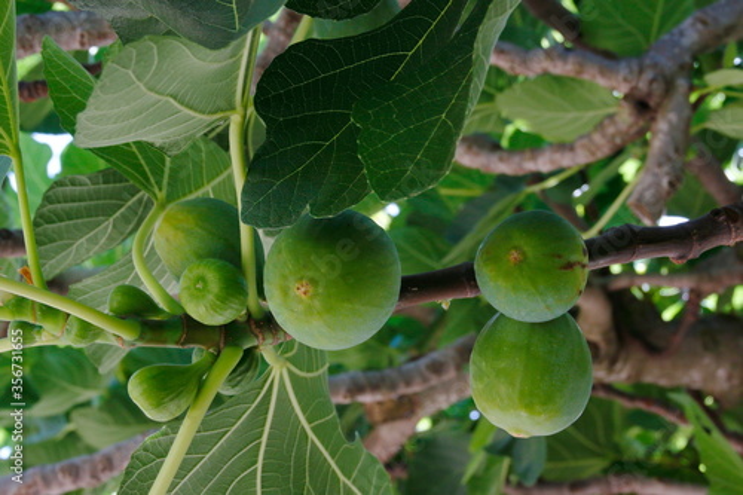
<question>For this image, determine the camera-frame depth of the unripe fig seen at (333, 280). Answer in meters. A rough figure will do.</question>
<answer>around 0.38 m</answer>
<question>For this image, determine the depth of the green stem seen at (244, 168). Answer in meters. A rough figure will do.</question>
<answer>around 0.41 m</answer>
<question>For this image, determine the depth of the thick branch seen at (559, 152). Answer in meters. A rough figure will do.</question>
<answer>around 0.72 m</answer>
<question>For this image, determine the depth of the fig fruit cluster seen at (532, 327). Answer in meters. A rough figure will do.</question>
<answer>around 0.40 m</answer>
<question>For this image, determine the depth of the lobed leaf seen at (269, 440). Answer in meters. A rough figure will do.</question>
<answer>around 0.46 m</answer>
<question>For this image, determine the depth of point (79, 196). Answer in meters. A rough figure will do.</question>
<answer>around 0.50 m</answer>
